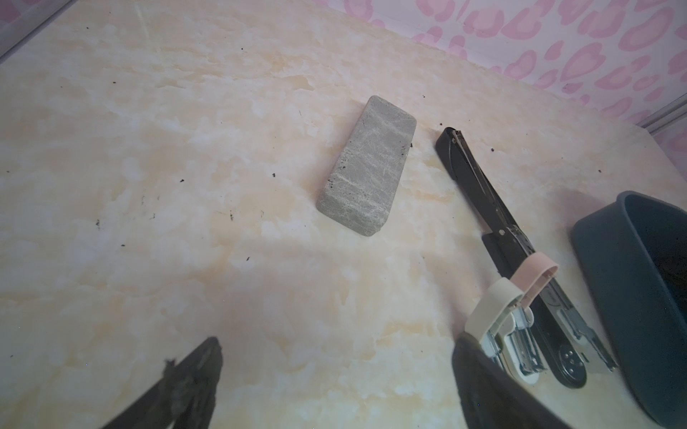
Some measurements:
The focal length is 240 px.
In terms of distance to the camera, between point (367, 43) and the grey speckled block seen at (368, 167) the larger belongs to point (367, 43).
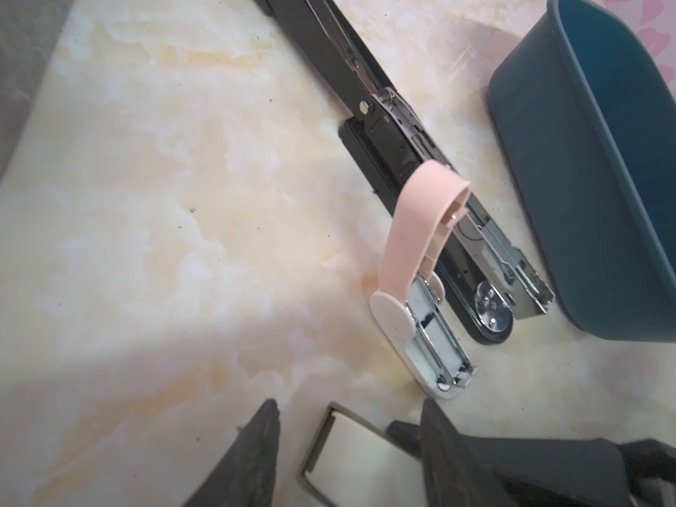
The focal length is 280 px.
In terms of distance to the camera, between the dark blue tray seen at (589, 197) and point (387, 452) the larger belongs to the dark blue tray seen at (589, 197).
